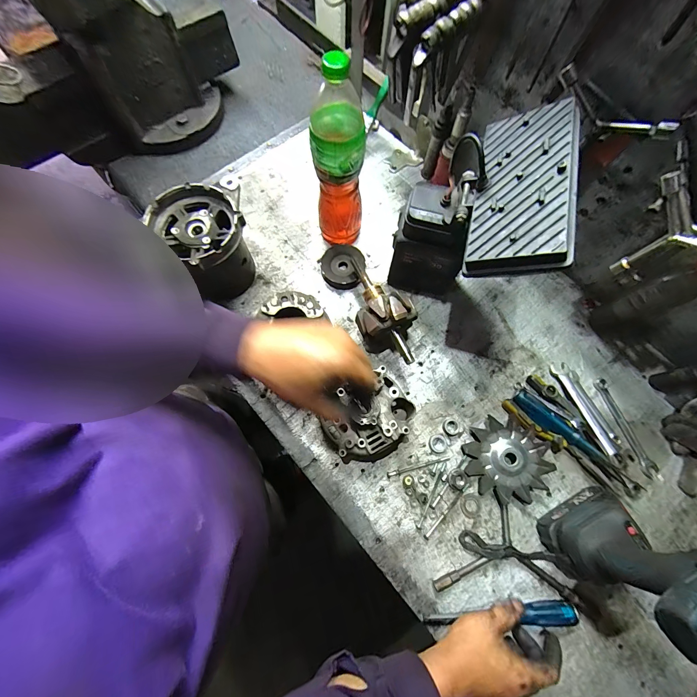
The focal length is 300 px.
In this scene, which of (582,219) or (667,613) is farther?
(582,219)

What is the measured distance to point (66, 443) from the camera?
0.215 meters

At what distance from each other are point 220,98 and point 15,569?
0.902m

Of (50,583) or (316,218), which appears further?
(316,218)

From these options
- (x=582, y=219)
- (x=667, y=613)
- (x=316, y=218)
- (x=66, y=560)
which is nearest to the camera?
(x=66, y=560)

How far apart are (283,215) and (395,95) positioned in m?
0.271

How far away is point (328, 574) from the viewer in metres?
1.123

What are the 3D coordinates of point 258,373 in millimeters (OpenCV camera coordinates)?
(-83, 23, 279)

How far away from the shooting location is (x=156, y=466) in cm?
25.0

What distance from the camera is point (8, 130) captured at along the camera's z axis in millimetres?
525

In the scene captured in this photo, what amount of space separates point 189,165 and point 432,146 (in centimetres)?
53.3

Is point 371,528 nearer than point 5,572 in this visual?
No

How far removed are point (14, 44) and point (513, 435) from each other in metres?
1.421

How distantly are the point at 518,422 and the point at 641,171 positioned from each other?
36.6 cm

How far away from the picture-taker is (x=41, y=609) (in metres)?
0.155

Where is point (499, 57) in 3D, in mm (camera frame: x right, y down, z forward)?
(211, -406, 425)

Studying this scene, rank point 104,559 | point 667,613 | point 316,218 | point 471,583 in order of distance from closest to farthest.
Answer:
point 104,559 → point 667,613 → point 471,583 → point 316,218

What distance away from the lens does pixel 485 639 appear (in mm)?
350

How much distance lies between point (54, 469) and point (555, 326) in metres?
0.662

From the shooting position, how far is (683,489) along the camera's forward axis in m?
0.464

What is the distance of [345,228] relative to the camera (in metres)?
0.544

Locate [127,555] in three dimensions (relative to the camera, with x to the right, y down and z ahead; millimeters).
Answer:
(-151, 141, 208)

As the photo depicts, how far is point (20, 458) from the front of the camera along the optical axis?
0.176 meters
